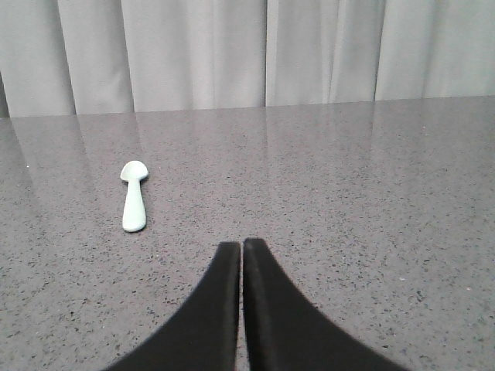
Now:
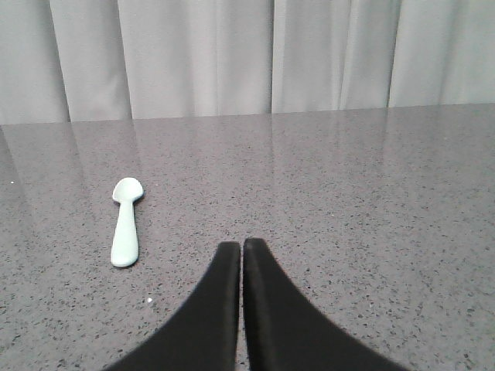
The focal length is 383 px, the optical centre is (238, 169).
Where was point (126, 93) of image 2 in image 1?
[129, 87]
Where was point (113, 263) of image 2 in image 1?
[124, 229]
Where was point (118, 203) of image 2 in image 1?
[126, 182]
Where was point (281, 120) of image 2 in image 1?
[275, 112]
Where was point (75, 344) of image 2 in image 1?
[96, 288]
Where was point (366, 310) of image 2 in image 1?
[340, 261]
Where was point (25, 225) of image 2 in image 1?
[44, 200]
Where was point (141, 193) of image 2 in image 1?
[147, 174]
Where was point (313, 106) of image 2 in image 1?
[305, 99]
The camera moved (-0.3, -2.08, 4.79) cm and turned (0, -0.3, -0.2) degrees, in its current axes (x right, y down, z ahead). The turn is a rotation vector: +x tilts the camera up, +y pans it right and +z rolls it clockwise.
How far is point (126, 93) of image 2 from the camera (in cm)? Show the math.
In image 1: (129, 87)
Lens distortion: small
Corrected for the turn = (129, 87) rotated by (0, 0.3, 0.2) degrees = (131, 87)
Shift in y = 87 - 93 = -6 px, too small to triangulate
Estimated depth ~ 73.6 cm
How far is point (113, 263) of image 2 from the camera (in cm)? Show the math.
In image 1: (124, 229)
Lens distortion: small
Corrected for the turn = (124, 229) rotated by (0, 0.3, 0.2) degrees = (126, 229)
Shift in y = 229 - 263 = -34 px
Pixels from centre = 229 - 169 = 60 px
Depth = (focal length * move down - pixels from centre * move ahead) / shift = (383 * (-2.08) - 60 * 4.79) / (-34) = (-796.64 - 287.4) / (-34) = -1084.04 / (-34) = 31.9 cm
